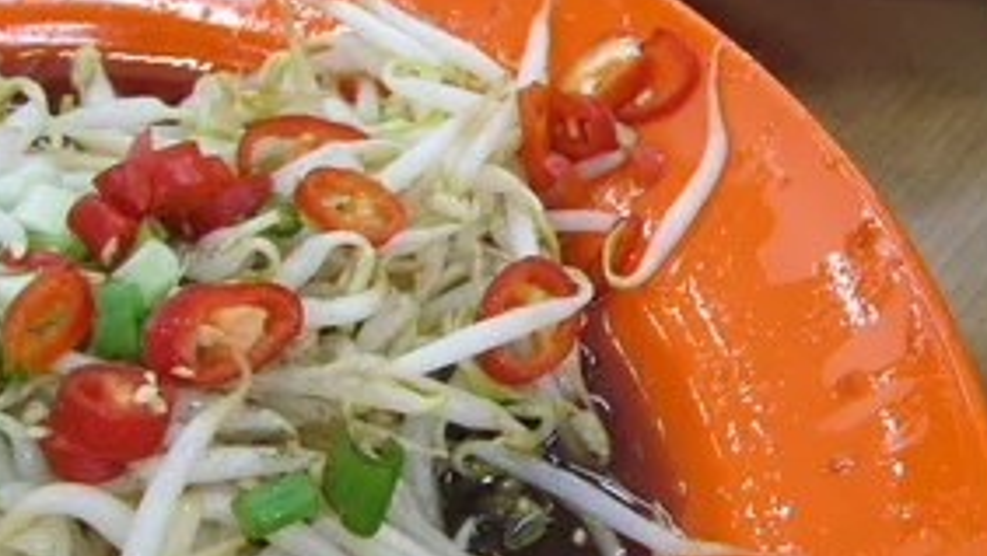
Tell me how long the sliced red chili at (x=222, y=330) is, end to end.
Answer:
roughly 2.4 cm
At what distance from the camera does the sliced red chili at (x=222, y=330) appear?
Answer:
roughly 30.6 cm
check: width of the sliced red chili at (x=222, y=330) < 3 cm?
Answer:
yes
